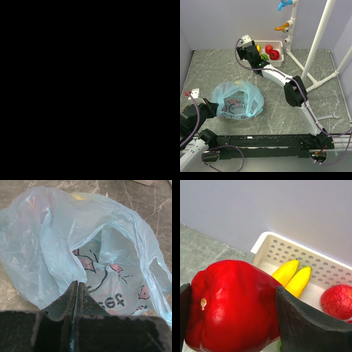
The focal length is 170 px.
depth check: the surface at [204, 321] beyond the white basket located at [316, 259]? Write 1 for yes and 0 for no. 0
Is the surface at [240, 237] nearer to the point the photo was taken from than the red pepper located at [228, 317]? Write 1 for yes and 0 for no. 0
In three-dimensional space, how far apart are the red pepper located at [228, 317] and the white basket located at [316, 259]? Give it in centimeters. That's roughly 27.7 centimeters.
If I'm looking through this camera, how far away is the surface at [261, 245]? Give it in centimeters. That's 32.4 centimeters.
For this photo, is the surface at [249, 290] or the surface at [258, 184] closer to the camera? Pretty sure it's the surface at [249, 290].
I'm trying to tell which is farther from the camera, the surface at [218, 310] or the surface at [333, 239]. The surface at [333, 239] sits farther back.
